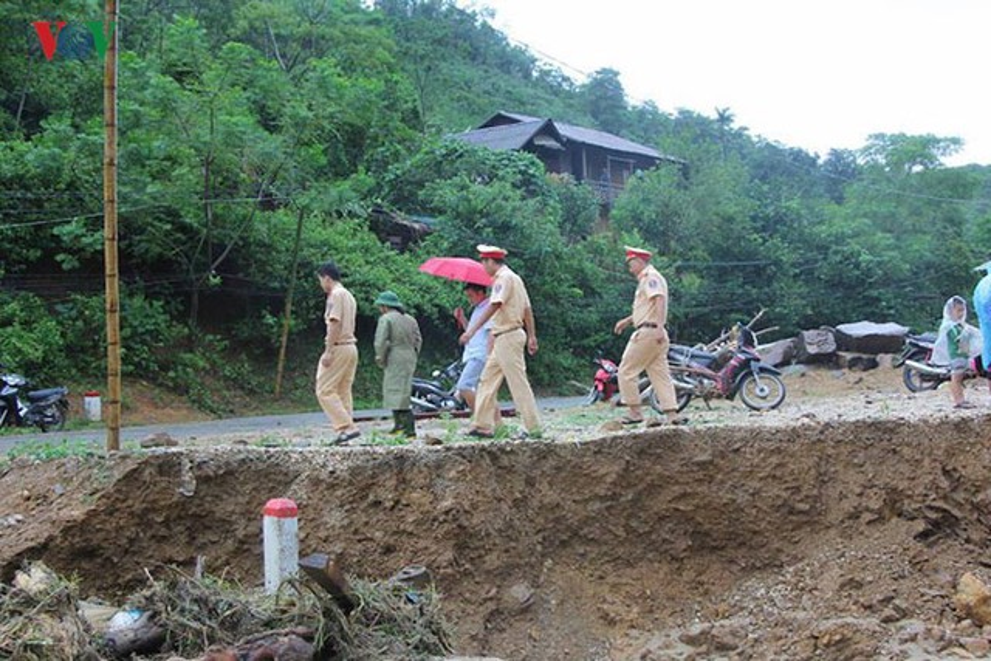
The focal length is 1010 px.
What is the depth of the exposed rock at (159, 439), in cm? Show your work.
Opposite edges: (140, 443), (178, 441)
Physical size ≈ 30.8 cm
Size in the image = sqrt((178 - 140)^2 + (443 - 441)^2) = 38 px
Depth = focal length * physical size / size in the image = 1010 * 30.8 / 38 = 818.6 cm
